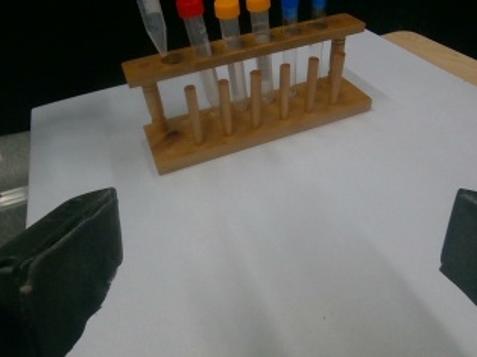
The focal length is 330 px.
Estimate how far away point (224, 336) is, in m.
0.204
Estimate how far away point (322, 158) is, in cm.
31.6
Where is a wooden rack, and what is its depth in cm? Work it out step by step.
Position in the image: (190, 139)
Edge pixels: (151, 116), (343, 61)
Size in the image = √((343 - 151)² + (116 - 61)²) = 200 px
Physical size ≈ 19.7 cm
Depth = focal length × physical size / size in the image = 330 × 19.7 / 200 = 32.5 cm
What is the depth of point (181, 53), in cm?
30.1
